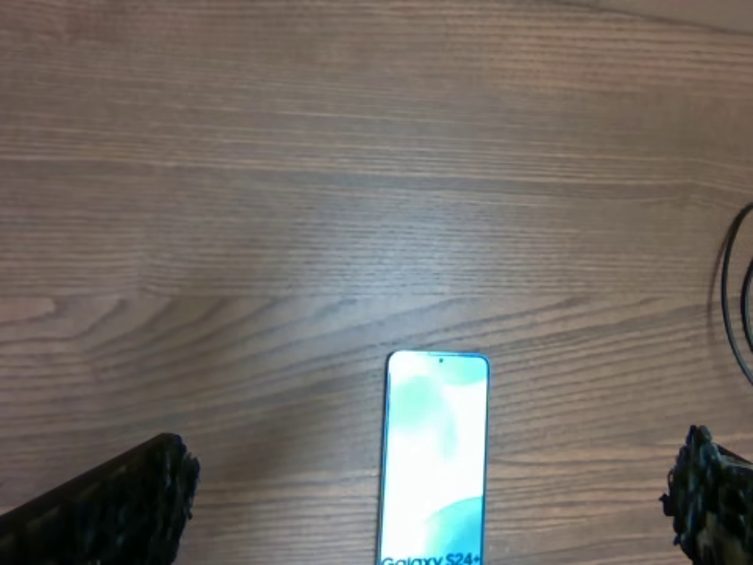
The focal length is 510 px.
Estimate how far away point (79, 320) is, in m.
0.320
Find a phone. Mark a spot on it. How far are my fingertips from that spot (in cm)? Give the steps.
Where the fingertips would meet: at (435, 464), depth ≈ 9.5 cm
Phone: at (436, 382), depth ≈ 36.6 cm
Forward = object depth - fingertip depth = 36.6 - 9.5 = 27.1 cm
Right of the fingertips ≈ -0.2 cm
Down from the fingertips ≈ 3.7 cm
Straight-line distance = √(forward² + right² + down²) = √(27.1² + (-0.2)² + 3.7²) = 27.4 cm
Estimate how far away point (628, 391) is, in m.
0.416
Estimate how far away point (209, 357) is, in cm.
33.7
